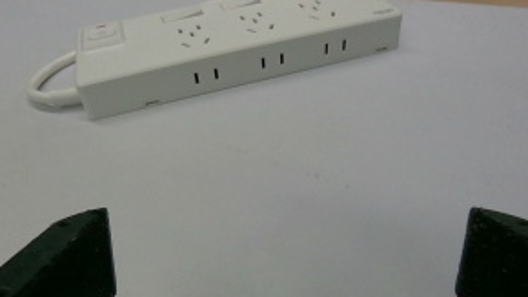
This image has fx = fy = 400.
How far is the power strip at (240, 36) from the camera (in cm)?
27.7
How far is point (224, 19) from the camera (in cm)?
27.2
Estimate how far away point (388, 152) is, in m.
0.201
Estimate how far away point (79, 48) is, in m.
0.260
